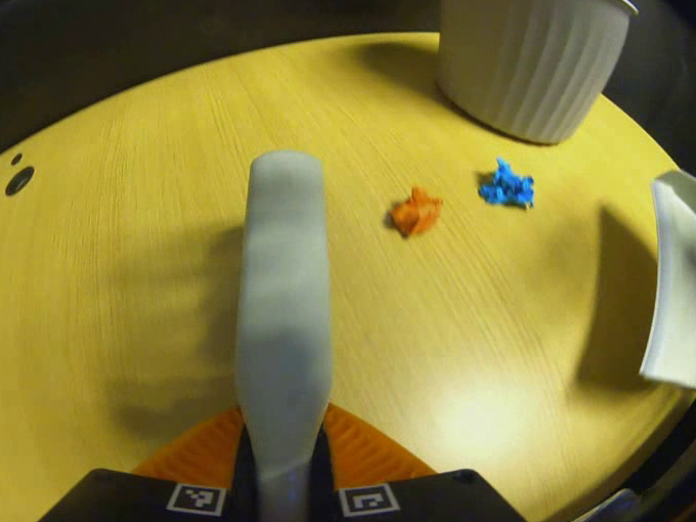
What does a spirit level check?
Whether a surface is level
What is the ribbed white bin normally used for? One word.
Trash
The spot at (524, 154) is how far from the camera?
28 cm
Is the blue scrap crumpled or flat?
The blue scrap is crumpled.
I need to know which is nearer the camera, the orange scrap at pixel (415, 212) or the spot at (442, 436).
The spot at (442, 436)
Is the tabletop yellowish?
Yes, the tabletop is a yellowish wood color.
